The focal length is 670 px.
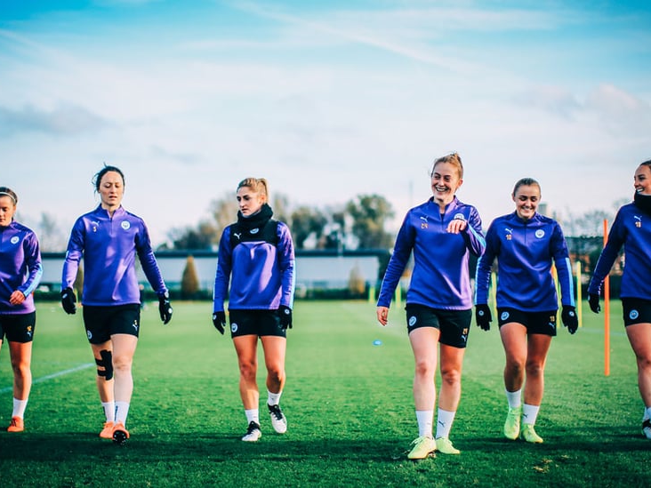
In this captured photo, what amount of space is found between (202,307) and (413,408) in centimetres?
3653

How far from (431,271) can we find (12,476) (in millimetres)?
3442

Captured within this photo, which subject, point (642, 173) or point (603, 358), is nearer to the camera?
point (642, 173)

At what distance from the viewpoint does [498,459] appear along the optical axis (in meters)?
5.18

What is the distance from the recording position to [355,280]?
177 feet

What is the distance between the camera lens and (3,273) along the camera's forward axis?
20.2 ft

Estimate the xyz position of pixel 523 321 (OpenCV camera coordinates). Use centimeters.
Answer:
(170, 67, 582)

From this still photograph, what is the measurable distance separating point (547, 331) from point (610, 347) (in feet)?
31.8

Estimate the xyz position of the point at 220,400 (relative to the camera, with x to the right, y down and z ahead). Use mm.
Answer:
(-1273, 1891, 8070)

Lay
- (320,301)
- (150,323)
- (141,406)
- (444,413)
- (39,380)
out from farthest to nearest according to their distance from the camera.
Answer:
1. (320,301)
2. (150,323)
3. (39,380)
4. (141,406)
5. (444,413)

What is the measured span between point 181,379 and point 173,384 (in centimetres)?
56

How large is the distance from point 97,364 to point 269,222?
6.65 ft

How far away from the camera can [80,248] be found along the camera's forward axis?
590 cm

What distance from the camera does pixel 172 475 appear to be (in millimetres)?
4762

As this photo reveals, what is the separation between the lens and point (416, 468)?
4.92 m

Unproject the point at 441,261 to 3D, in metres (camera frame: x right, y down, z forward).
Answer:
(0.91, 0.14, 5.31)

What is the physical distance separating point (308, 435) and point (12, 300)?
2931 millimetres

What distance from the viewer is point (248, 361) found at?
19.2 ft

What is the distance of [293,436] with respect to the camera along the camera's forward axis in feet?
19.9

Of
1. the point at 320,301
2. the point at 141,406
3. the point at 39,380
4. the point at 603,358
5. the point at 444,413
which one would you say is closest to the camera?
the point at 444,413

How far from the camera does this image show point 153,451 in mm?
5472

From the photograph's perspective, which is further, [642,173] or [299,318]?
[299,318]

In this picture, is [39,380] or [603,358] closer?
[39,380]
